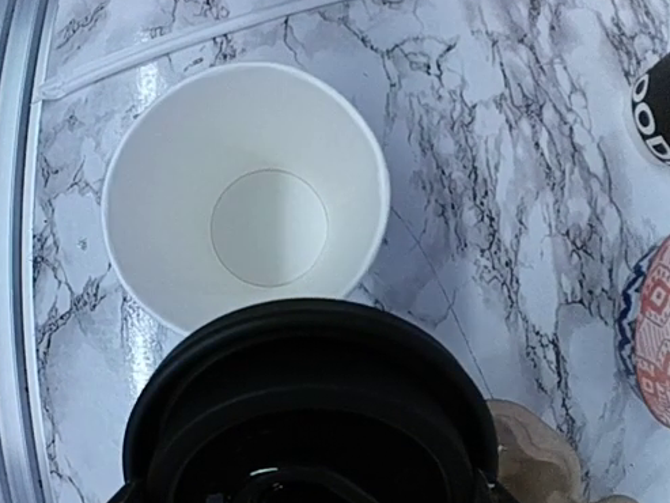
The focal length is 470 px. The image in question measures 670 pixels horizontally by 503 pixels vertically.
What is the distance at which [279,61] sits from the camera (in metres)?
0.248

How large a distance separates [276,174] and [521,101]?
151 mm

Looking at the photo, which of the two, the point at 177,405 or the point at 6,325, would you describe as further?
the point at 6,325

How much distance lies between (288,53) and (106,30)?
116 millimetres

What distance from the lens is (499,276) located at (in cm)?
25.2

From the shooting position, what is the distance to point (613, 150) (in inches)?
10.22

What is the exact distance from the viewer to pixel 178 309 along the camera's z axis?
0.462 ft

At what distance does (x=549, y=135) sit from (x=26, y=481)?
39.7 centimetres

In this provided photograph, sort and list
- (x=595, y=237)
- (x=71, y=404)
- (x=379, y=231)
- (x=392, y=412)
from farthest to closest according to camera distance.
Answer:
1. (x=595, y=237)
2. (x=71, y=404)
3. (x=379, y=231)
4. (x=392, y=412)

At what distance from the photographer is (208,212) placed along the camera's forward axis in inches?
9.48

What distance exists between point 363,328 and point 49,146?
9.52 inches

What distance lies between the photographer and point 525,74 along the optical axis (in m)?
0.257

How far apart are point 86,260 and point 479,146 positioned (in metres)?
0.231

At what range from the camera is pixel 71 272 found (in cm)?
23.7

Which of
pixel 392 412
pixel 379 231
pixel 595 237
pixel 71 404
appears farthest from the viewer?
pixel 595 237

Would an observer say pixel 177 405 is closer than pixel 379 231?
Yes

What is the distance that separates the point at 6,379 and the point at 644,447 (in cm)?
42.5

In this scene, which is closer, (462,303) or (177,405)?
(177,405)

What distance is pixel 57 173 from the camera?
0.238 meters

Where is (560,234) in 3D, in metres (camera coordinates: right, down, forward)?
(0.133, -0.011, 0.255)

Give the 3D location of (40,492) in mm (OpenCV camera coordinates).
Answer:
(-191, 157, 235)

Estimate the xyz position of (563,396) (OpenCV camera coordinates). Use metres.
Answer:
(0.140, 0.086, 0.252)

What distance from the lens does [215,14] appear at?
0.247m
